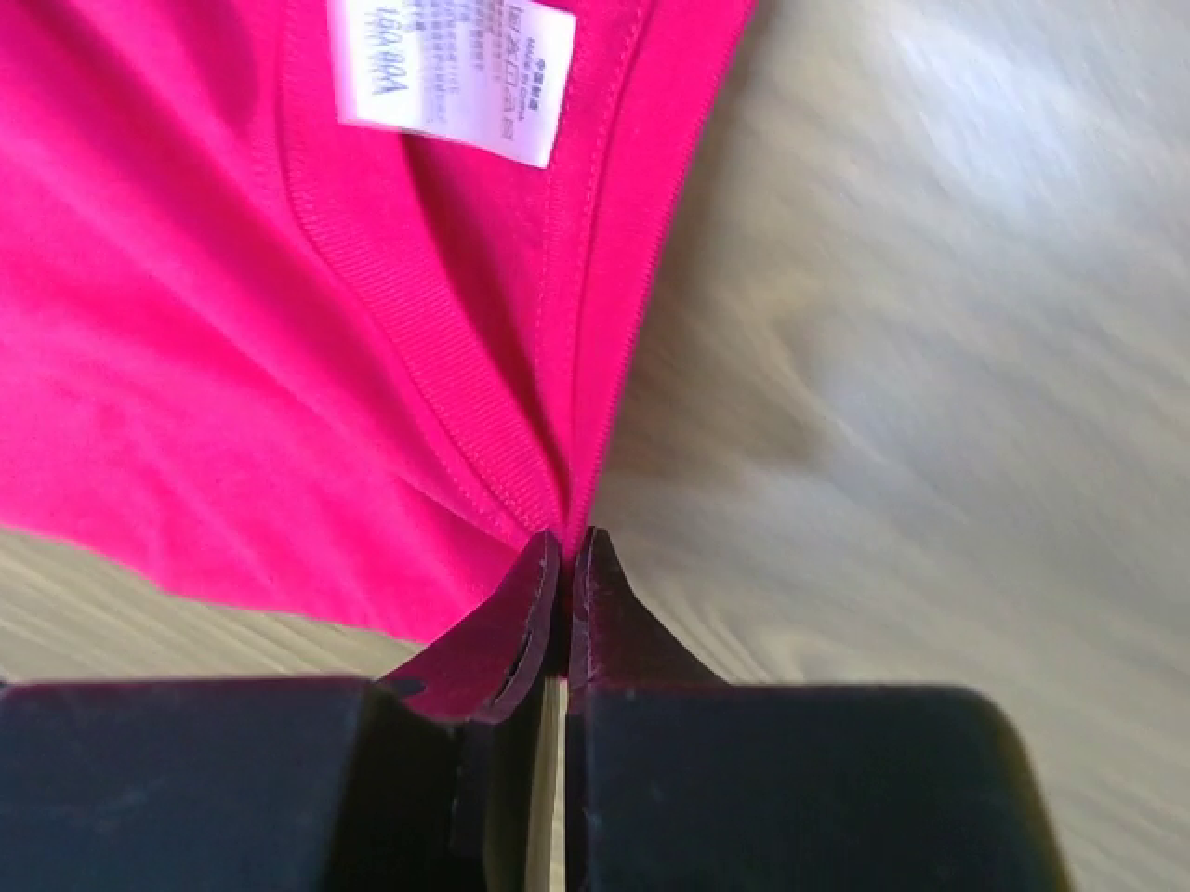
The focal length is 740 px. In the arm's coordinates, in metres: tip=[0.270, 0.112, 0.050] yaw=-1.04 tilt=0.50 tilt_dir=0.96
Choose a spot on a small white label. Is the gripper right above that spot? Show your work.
Small white label: pixel (452, 56)
Spot straight below the gripper: (599, 493)
Error right in the image ~ -0.023 m
Error up in the image ~ 0.090 m
Image right, in the arm's axes = (cos(yaw), sin(yaw)) = (cos(-1.04), sin(-1.04)) = (0.506, -0.862)
Image up, in the arm's axes = (-sin(yaw), cos(yaw)) = (0.862, 0.506)
Move = error right * image right + error up * image up = -0.023 * (0.506, -0.862) + 0.090 * (0.862, 0.506) = (0.066, 0.065) m
New position = tip + move = (0.270, 0.112) + (0.066, 0.065) = (0.336, 0.177) m
Distance to move = sqrt(0.066**2 + 0.065**2) = 0.093 m
Lined up (within 0.02 m)? 0.093 >= 0.02, so no
